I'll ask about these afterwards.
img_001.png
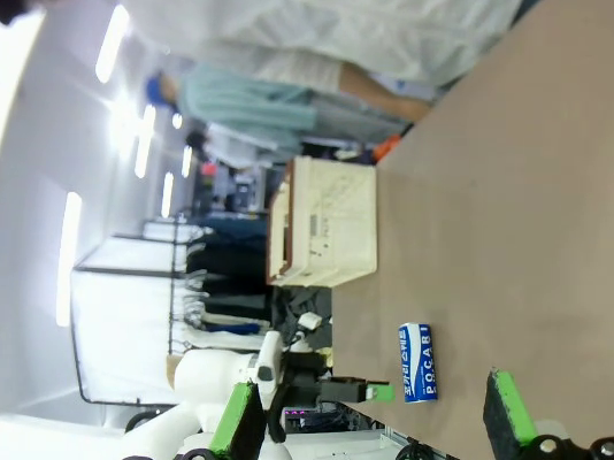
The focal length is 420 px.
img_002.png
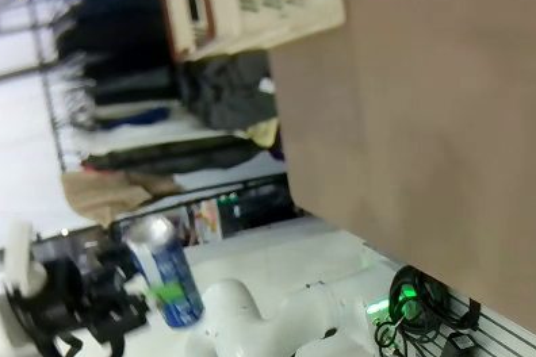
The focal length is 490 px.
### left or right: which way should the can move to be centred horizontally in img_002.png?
right

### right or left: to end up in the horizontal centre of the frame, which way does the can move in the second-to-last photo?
left

